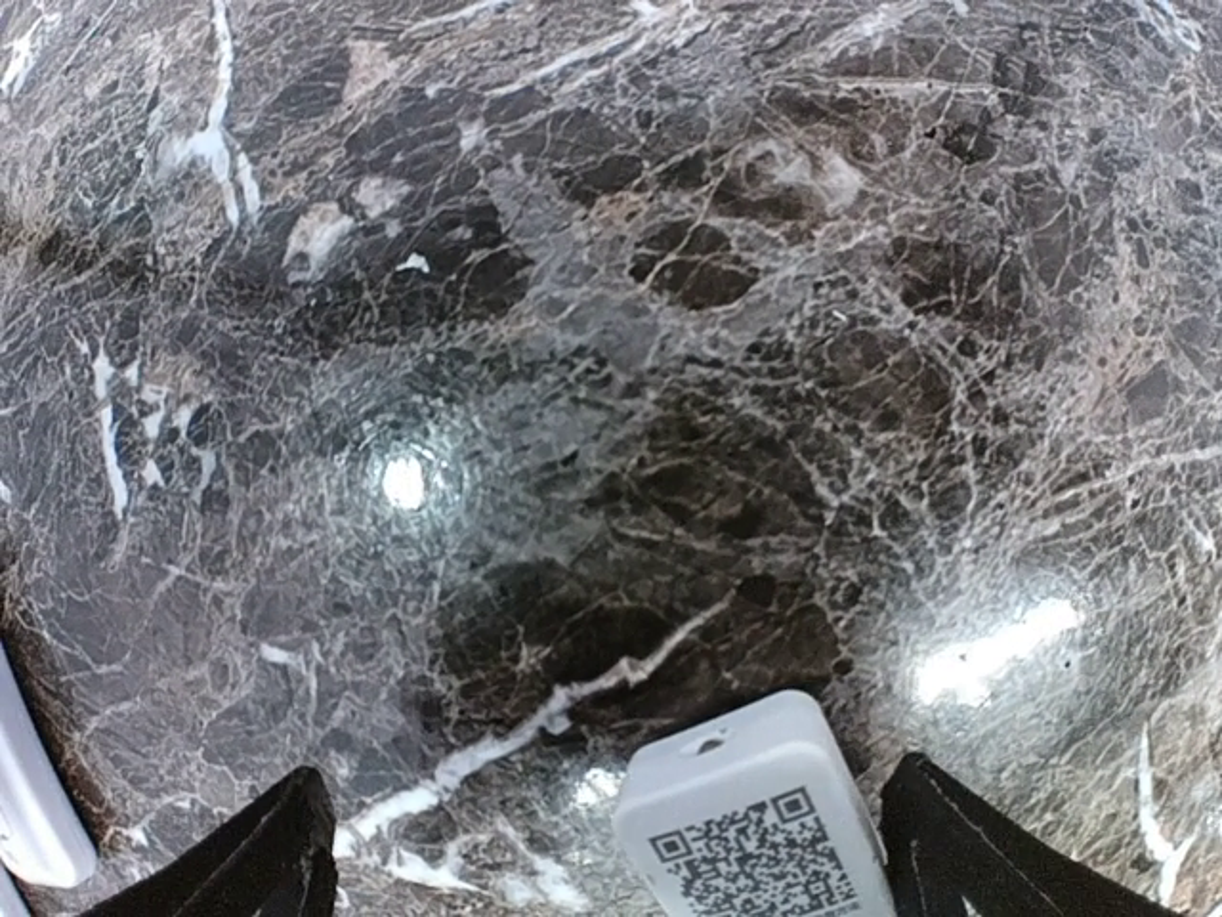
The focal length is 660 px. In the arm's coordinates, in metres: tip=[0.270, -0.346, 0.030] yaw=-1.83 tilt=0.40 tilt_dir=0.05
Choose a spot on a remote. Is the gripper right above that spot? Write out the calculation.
Remote: pixel (739, 812)
Spot straight below the gripper: (610, 808)
Gap right in the image: about 0.019 m
Gap up in the image: about 0.006 m
Image right, in the arm's axes = (cos(yaw), sin(yaw)) = (cos(-1.83), sin(-1.83)) = (-0.256, -0.967)
Image up, in the arm's axes = (-sin(yaw), cos(yaw)) = (0.967, -0.256)
Move = gap right * image right + gap up * image up = 0.019 * (-0.256, -0.967) + 0.006 * (0.967, -0.256) = (0.001, -0.020) m
Goal = tip + move = (0.270, -0.346) + (0.001, -0.020) = (0.271, -0.366) m
Length of the move = sqrt(0.001^2 + (-0.020)^2) = 0.02002 m
Lined up (within 0.02 m)? 0.02002 >= 0.02, so no
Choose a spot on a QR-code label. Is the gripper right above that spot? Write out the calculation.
QR-code label: pixel (766, 858)
Spot straight below the gripper: (610, 808)
Gap right in the image: about 0.024 m
Gap up in the image: about -0.002 m
Image right, in the arm's axes = (cos(yaw), sin(yaw)) = (cos(-1.83), sin(-1.83)) = (-0.256, -0.967)
Image up, in the arm's axes = (-sin(yaw), cos(yaw)) = (0.967, -0.256)
Move = gap right * image right + gap up * image up = 0.024 * (-0.256, -0.967) + (-0.002) * (0.967, -0.256) = (-0.008, -0.023) m
Goal = tip + move = (0.270, -0.346) + (-0.008, -0.023) = (0.262, -0.369) m
Length of the move = sqrt((-0.008)^2 + (-0.023)^2) = 0.024 m
Lined up (within 0.02 m)? 0.024 >= 0.02, so no
